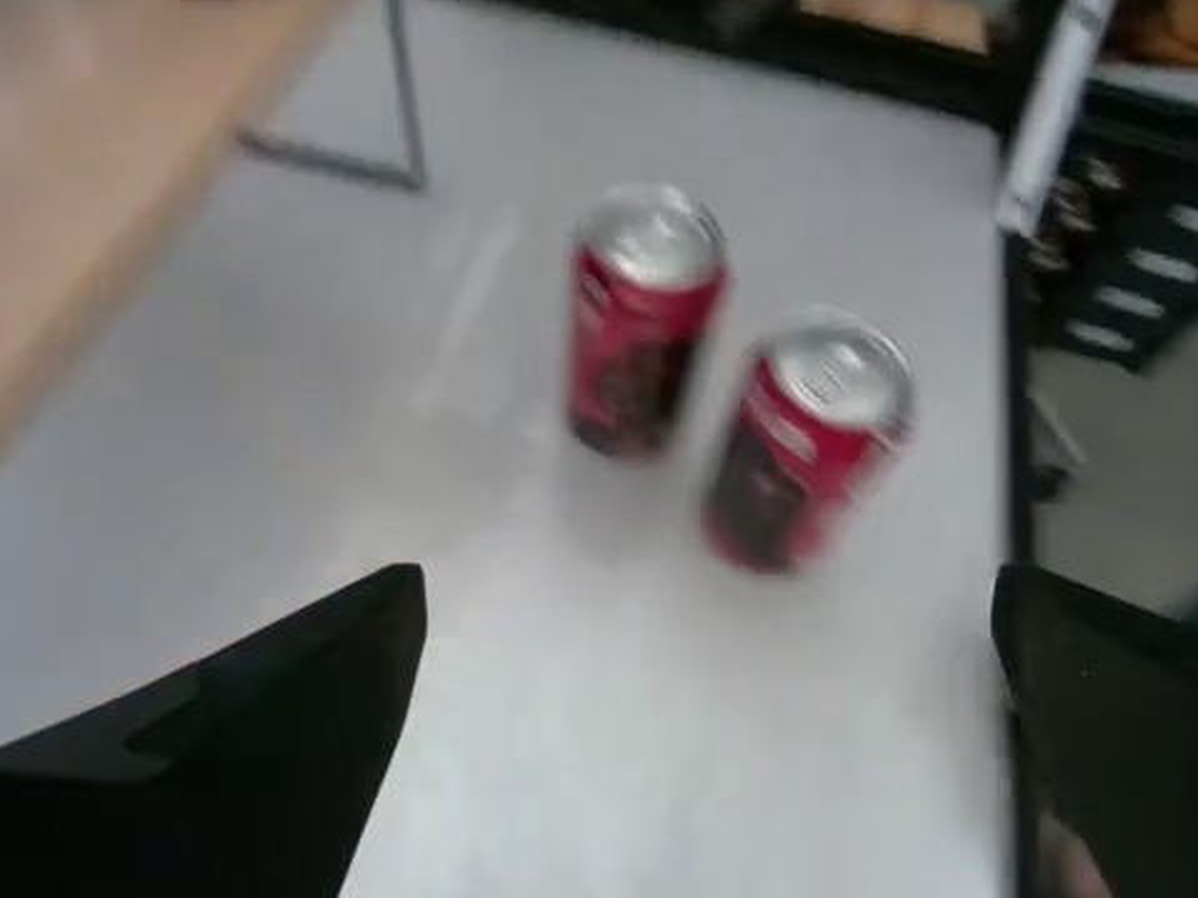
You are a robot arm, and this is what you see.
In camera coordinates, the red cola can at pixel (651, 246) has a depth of 31.2 cm.
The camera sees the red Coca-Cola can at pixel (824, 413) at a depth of 28.3 cm.
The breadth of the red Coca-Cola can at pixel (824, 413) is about 5.7 cm.
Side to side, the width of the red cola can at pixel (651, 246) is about 5.4 cm.
